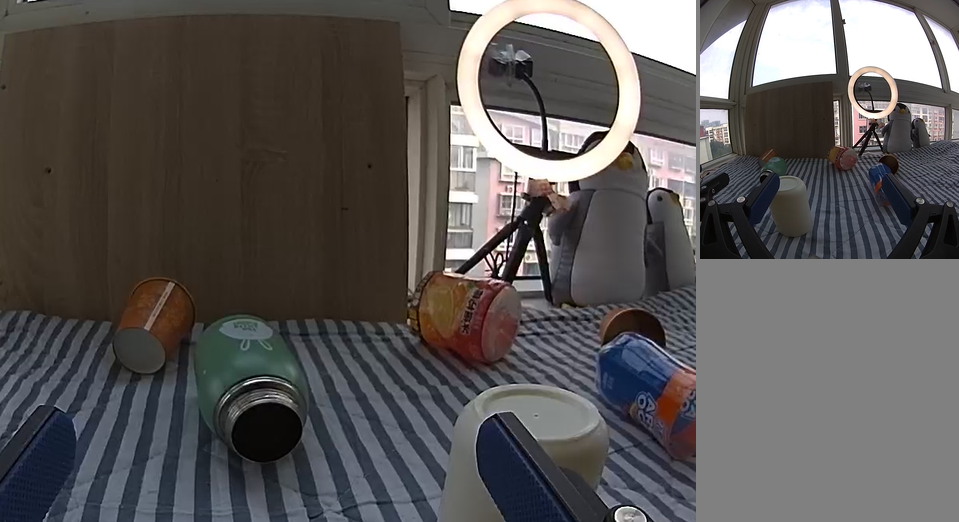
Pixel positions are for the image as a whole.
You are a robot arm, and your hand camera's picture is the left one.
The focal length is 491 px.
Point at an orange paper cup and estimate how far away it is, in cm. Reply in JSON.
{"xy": [154, 323], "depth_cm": 42.7}
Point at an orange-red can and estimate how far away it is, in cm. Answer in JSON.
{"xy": [470, 317], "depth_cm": 43.8}
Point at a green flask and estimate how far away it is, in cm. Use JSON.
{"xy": [250, 391], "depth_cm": 29.2}
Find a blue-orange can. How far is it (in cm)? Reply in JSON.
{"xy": [655, 391], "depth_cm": 27.2}
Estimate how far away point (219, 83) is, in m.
0.57
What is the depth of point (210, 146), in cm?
58.0
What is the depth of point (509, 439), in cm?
9.5
